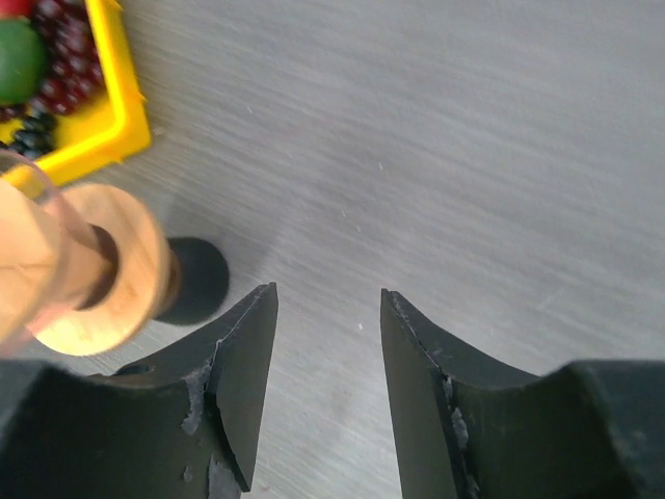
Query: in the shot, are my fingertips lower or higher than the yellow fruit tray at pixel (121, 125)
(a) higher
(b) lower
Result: (b) lower
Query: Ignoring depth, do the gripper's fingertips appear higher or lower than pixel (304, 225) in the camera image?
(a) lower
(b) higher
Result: (a) lower
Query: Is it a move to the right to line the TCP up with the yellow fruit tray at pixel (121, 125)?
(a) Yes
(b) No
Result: (b) No
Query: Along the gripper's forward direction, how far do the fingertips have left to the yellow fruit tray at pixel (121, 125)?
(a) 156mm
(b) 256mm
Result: (b) 256mm
